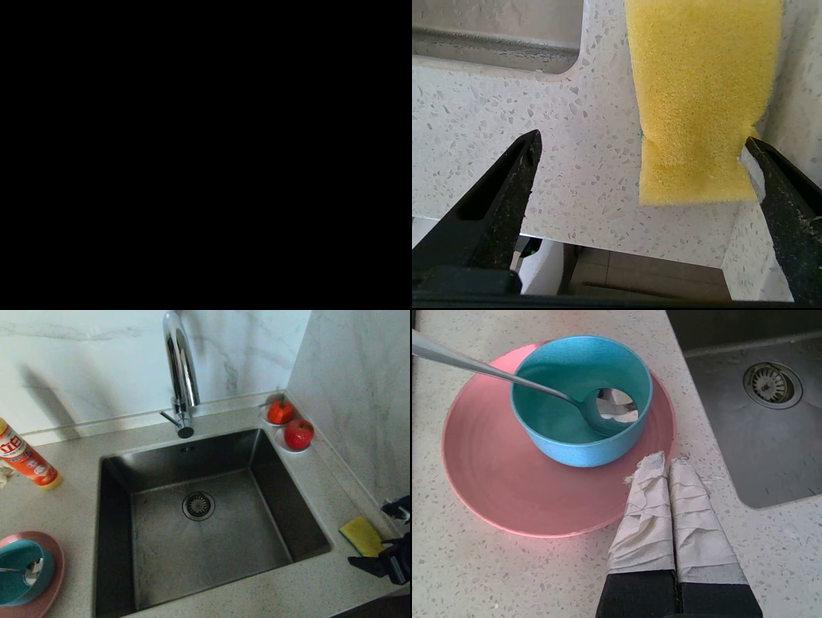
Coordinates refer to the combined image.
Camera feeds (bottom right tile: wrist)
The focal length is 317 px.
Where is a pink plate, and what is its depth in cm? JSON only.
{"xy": [490, 485], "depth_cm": 26.4}
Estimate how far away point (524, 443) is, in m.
0.289
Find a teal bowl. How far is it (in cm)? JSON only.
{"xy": [578, 446], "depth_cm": 24.1}
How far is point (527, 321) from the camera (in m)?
0.370
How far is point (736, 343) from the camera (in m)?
0.663
